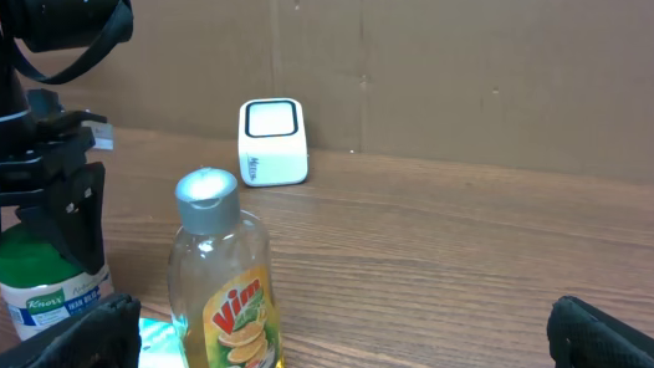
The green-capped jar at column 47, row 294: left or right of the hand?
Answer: left
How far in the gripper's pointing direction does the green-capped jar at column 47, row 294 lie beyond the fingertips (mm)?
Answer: 130 millimeters
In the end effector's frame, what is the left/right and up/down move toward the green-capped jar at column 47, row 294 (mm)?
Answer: left 203 millimeters; down 113 millimeters
